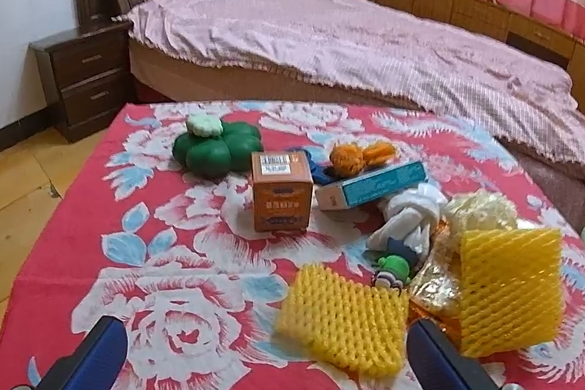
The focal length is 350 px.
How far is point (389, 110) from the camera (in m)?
0.49
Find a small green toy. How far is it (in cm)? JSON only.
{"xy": [214, 147], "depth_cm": 32.9}
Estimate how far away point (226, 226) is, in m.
0.29
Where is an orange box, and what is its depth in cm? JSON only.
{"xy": [280, 175], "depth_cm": 25.6}
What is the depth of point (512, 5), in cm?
205.8
